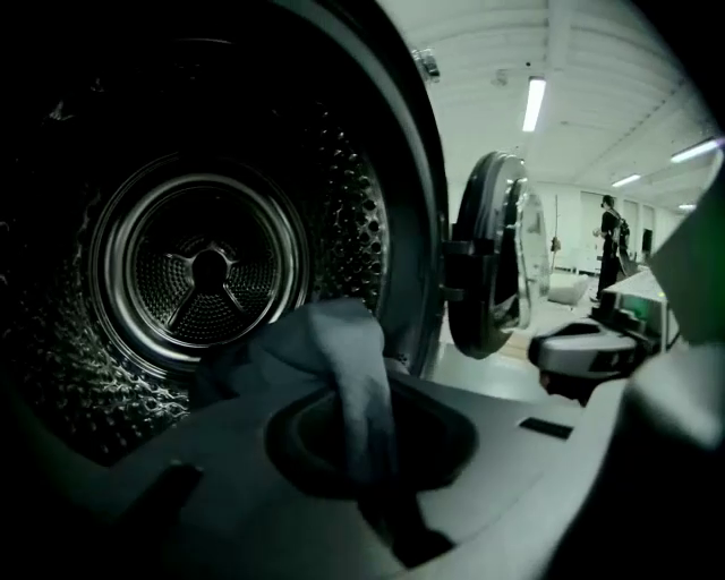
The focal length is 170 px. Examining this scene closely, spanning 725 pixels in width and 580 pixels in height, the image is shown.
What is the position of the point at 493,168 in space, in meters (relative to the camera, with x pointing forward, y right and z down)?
(0.194, 0.204, -0.190)

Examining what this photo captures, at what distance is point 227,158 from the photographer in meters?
0.286

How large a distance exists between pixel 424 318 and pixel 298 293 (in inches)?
17.04

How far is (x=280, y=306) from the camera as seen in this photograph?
0.510 metres

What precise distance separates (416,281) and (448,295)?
0.051 meters

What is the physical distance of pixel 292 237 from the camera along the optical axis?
0.503m

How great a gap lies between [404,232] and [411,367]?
19.8cm

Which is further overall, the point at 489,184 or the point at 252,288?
the point at 252,288

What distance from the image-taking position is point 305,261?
54.4 cm

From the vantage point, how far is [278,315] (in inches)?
19.79

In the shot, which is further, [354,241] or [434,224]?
[354,241]

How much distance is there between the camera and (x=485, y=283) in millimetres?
218

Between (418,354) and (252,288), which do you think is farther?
(252,288)

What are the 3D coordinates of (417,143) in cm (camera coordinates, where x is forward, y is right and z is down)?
(13.5, 5.5, -14.6)

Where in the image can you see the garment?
[339, 350]

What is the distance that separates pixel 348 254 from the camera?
0.452m

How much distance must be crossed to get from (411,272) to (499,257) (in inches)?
5.33

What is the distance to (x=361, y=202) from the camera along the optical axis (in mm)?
352
